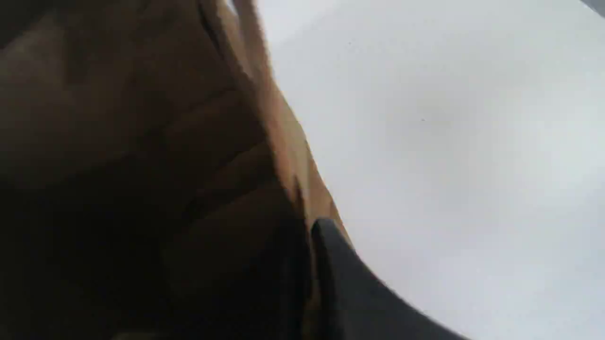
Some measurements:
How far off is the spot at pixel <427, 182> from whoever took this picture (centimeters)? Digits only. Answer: 33.9
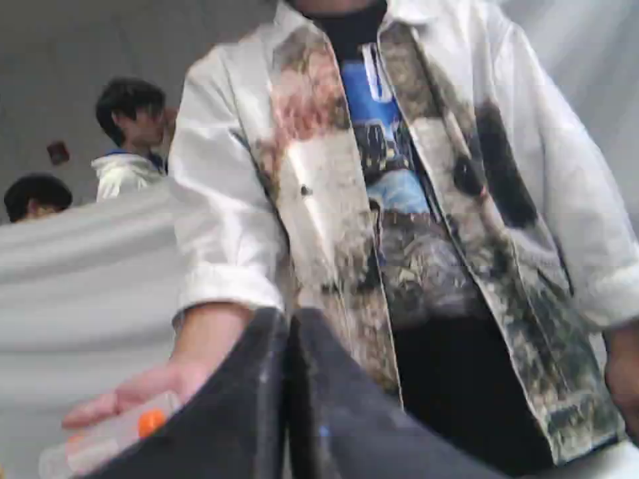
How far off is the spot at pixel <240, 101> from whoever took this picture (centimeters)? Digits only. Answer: 61.9
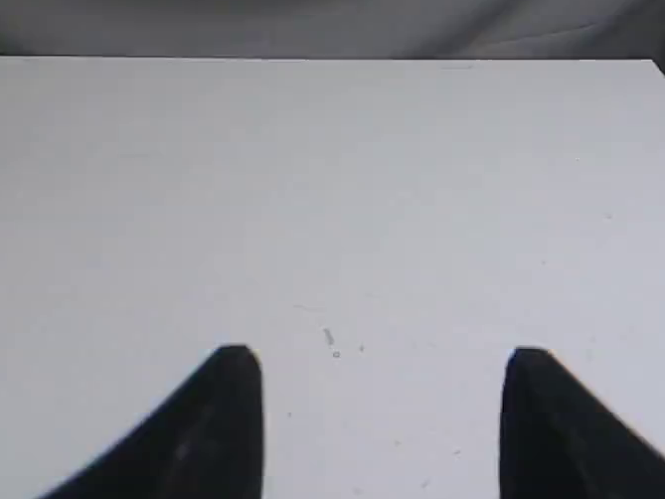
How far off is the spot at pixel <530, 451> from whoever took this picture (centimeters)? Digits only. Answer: 10.1
